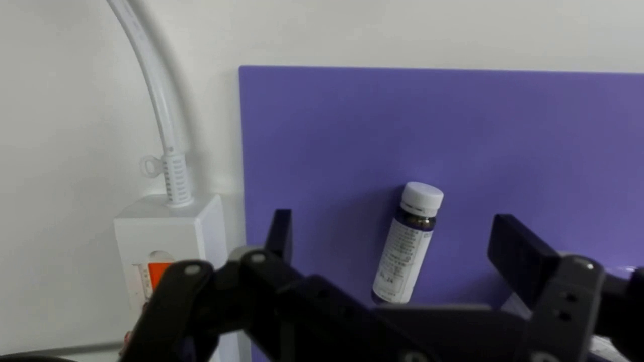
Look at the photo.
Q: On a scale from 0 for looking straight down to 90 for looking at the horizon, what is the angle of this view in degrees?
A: About 18°.
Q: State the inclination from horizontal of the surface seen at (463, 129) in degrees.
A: About 0°.
